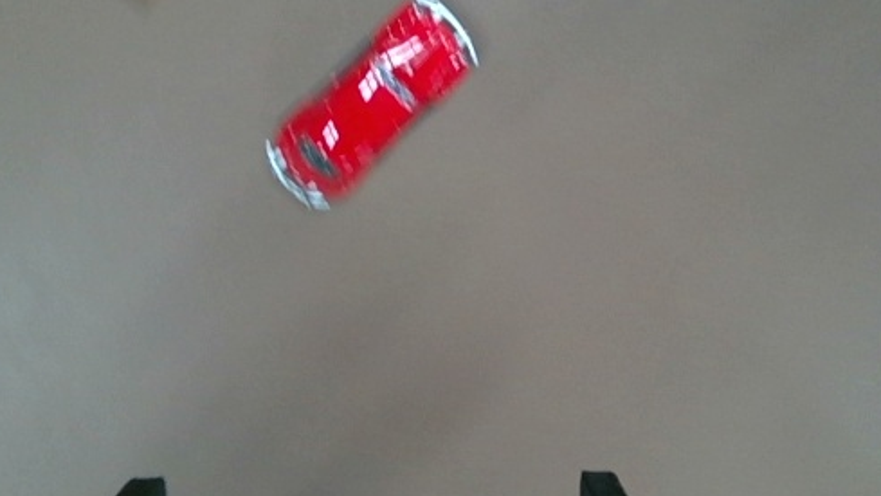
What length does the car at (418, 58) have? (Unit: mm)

In the real world, the longest dimension of the car at (418, 58) is about 123 mm.

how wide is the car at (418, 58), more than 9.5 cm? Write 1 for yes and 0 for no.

0

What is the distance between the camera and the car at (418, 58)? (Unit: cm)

From the lens, the car at (418, 58) is about 35.1 cm away.

